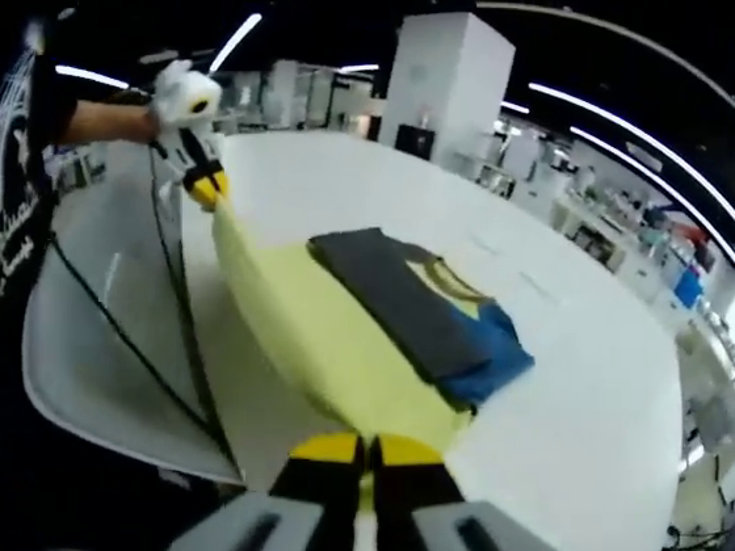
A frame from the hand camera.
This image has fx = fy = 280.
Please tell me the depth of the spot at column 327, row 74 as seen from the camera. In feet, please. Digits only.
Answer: 15.3
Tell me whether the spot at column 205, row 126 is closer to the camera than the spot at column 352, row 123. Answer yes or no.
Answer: Yes.
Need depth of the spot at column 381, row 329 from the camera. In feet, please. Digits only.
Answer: 1.0
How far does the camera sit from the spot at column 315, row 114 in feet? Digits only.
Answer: 16.7
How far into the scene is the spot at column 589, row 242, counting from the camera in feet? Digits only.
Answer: 11.1
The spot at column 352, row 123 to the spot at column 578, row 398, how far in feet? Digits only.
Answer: 19.4
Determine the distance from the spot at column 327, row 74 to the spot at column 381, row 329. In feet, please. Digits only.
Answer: 20.4
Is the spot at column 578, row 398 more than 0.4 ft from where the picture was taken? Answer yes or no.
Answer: Yes.
